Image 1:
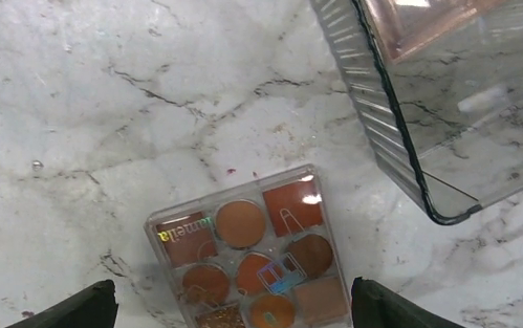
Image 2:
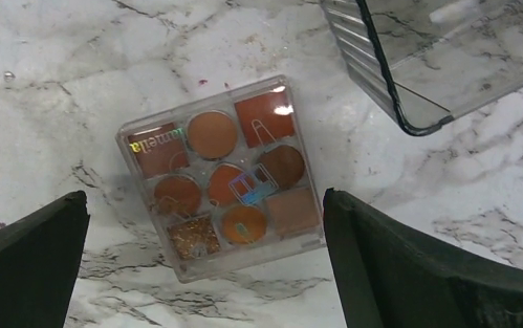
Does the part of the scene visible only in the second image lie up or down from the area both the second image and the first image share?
down

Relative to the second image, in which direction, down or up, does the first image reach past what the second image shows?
up

